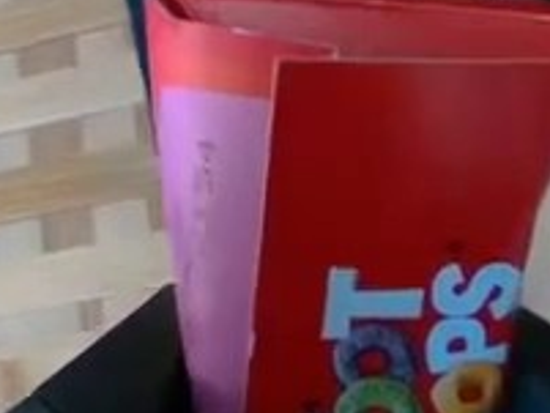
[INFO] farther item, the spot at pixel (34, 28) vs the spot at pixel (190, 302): The spot at pixel (34, 28).
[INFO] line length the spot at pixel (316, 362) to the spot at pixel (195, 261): 1.4cm.
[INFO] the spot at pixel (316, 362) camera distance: 8.1cm.
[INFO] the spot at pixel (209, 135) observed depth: 7.7cm.
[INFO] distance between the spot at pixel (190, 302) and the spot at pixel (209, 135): 1.7cm.
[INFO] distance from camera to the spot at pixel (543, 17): 7.8cm.
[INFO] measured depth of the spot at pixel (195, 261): 8.1cm.
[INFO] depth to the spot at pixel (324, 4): 7.5cm.
